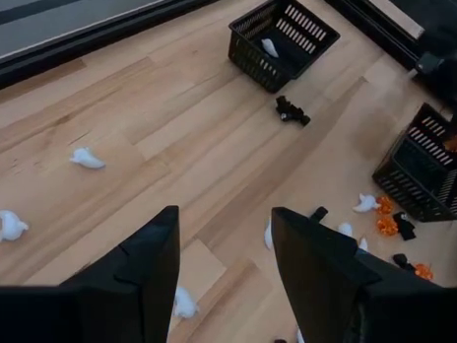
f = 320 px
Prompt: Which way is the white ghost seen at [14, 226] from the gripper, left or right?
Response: left

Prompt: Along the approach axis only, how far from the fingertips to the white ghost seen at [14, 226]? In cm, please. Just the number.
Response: 13.9

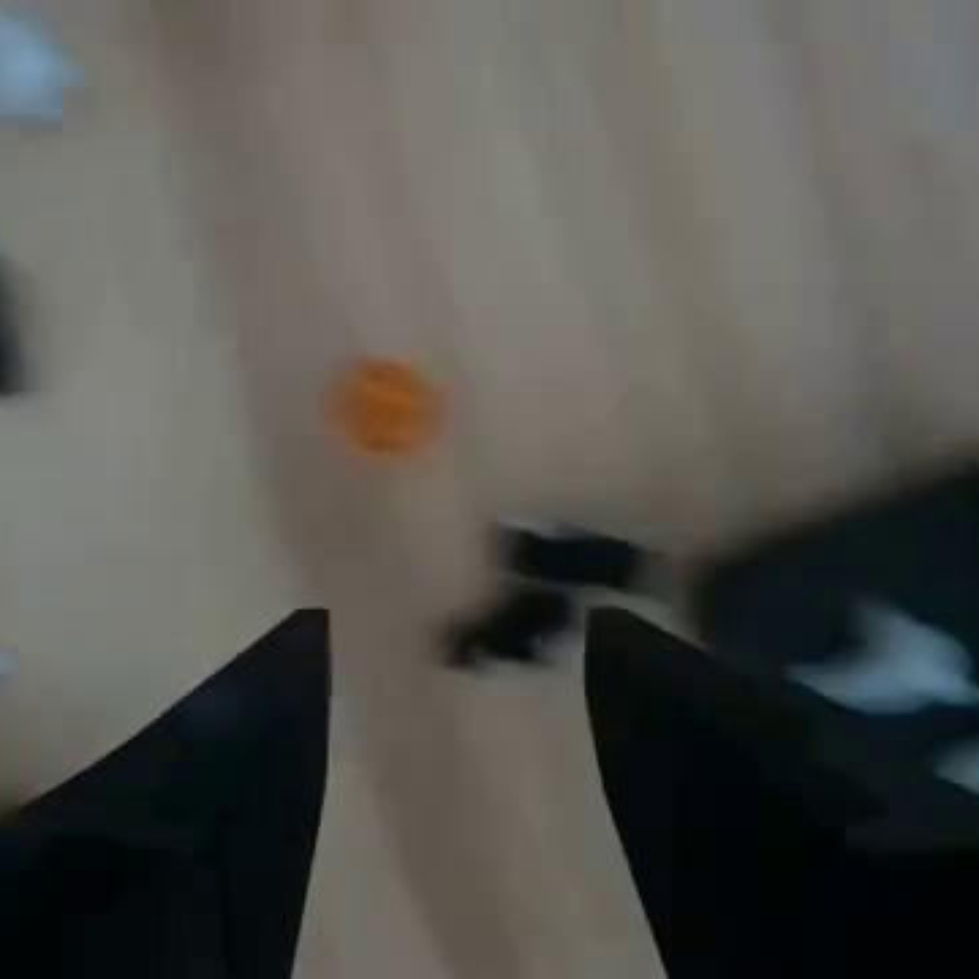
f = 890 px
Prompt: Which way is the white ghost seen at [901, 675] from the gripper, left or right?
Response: right

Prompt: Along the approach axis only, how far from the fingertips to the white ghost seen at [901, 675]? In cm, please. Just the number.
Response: 8.9

